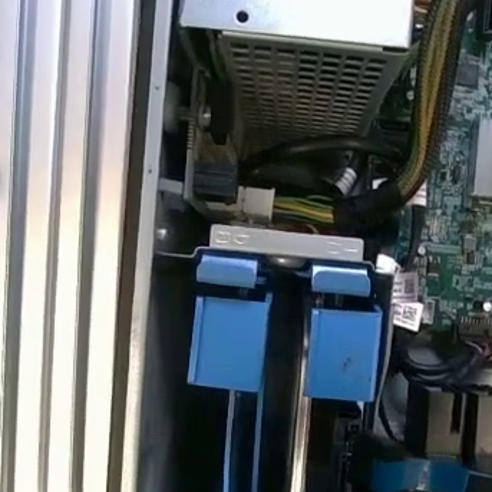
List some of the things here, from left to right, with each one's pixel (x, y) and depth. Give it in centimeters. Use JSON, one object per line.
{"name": "black cable bundle", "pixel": [286, 152], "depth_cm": 22.1}
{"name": "black cable bundle", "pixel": [418, 214], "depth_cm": 24.9}
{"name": "black cable bundle", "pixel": [423, 363], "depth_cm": 31.1}

